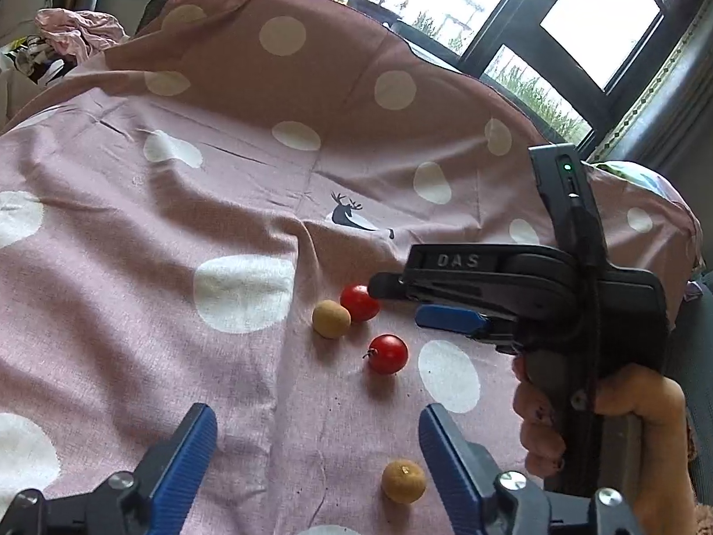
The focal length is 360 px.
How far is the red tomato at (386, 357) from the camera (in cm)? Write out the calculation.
Physical size ≈ 2.8 cm
Opposite edges: (381, 373), (394, 335)
Size in the image = sqrt((394 - 381)^2 + (373 - 335)^2) = 40 px
Depth = focal length * physical size / size in the image = 360 * 2.8 / 40 = 25.2 cm
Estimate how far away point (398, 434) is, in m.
0.23
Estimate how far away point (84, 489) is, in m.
0.12
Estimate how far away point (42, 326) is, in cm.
15.8
